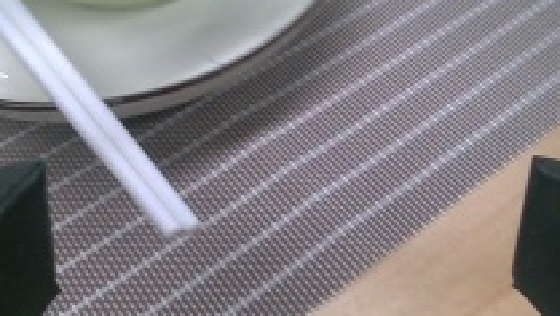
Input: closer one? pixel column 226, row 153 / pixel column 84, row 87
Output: pixel column 84, row 87
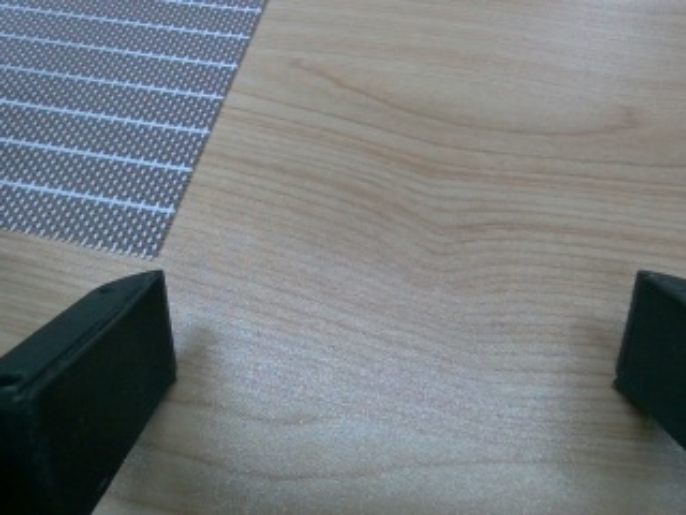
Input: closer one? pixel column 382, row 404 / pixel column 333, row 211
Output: pixel column 382, row 404
